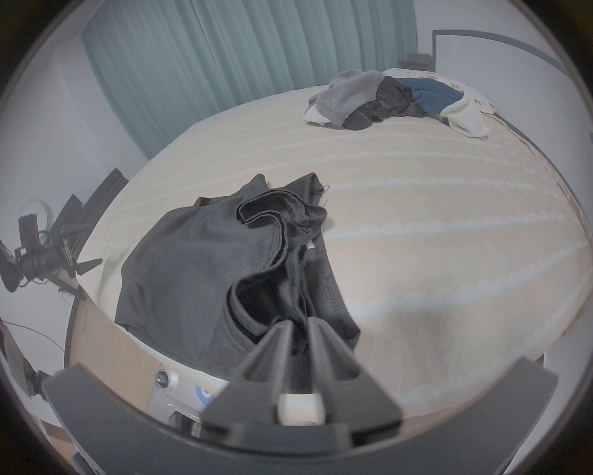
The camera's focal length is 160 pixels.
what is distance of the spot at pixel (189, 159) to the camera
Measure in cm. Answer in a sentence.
The camera sees the spot at pixel (189, 159) at a depth of 44 cm.
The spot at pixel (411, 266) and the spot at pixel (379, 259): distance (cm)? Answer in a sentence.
The spot at pixel (411, 266) and the spot at pixel (379, 259) sit about 3 cm from each other.
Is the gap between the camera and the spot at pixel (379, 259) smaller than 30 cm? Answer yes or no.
Yes
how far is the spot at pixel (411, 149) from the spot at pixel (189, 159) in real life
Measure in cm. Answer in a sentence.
The spot at pixel (189, 159) and the spot at pixel (411, 149) are 60 cm apart.
